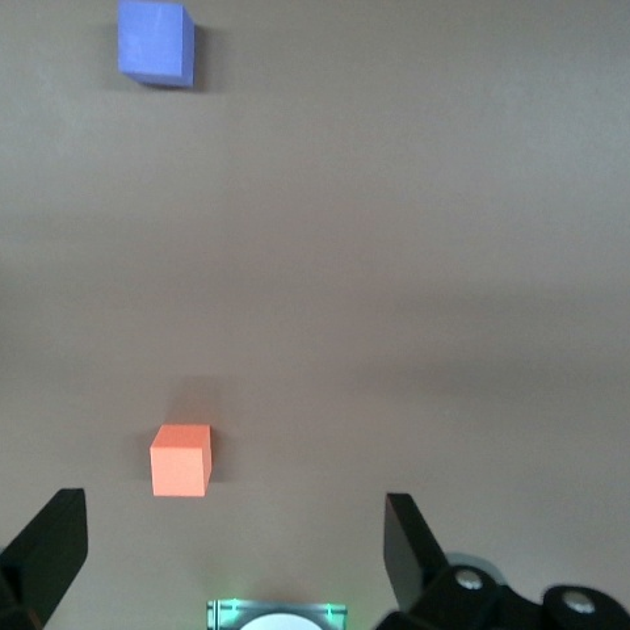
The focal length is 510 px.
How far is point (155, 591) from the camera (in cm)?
70.5
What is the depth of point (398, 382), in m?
0.613
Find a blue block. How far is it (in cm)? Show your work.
Position in the image: (155, 29)
Opposite edges: (118, 43), (193, 43)
Size in pixels = 193 - 118 = 75 px
Real size: about 7.0 cm
Distance from the camera = focal length * real size / size in pixels = 510 * 7.0 / 75 = 47.6 cm
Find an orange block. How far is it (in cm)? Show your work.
Position in the image: (181, 449)
Opposite edges: (180, 424), (180, 495)
Size in pixels = 495 - 424 = 71 px
Real size: about 8.3 cm
Distance from the camera = focal length * real size / size in pixels = 510 * 8.3 / 71 = 59.6 cm
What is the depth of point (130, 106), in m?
0.533
